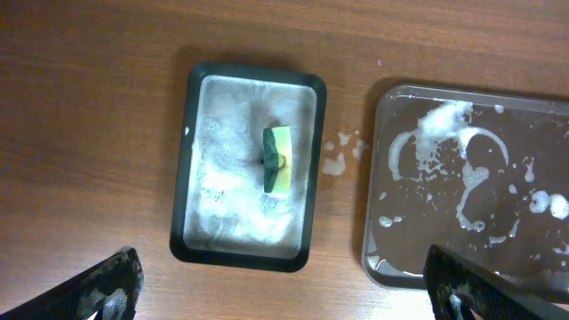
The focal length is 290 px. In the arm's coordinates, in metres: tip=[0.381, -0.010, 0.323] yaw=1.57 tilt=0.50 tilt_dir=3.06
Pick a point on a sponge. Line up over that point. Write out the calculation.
Sponge: at (277, 146)
Spot straight below the gripper: (274, 194)
Offset right in the picture ~ 0.004 m
Offset up in the picture ~ 0.064 m
Picture right, in the arm's axes = (cos(yaw), sin(yaw)) = (cos(1.57), sin(1.57)) = (0.001, 1.000)
Picture up, in the arm's axes = (-sin(yaw), cos(yaw)) = (-1.000, 0.001)
Move = offset right * picture right + offset up * picture up = 0.004 * (0.001, 1.000) + 0.064 * (-1.000, 0.001) = (-0.064, 0.004) m
Target = tip + move = (0.381, -0.010) + (-0.064, 0.004) = (0.317, -0.006) m
Distance to move = sqrt((-0.064)**2 + 0.004**2) = 0.064 m
Lined up before the move (within 0.02 m)? 0.064 >= 0.02, so no
